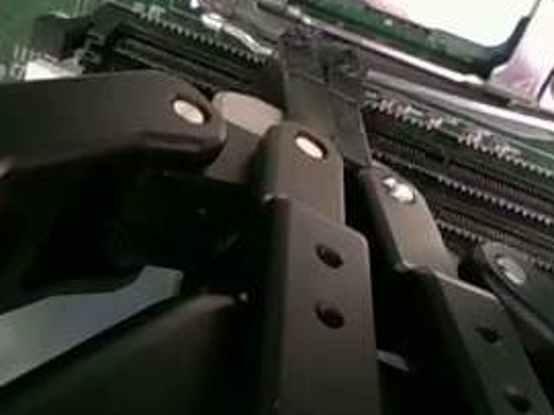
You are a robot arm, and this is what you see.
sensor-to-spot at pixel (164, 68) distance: 16.5 cm
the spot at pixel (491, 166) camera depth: 16.5 cm
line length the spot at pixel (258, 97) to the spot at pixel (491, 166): 5.2 cm
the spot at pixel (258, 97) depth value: 14.5 cm
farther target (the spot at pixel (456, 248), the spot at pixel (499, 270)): the spot at pixel (456, 248)
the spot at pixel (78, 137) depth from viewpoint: 9.2 cm
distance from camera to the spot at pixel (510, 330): 9.9 cm
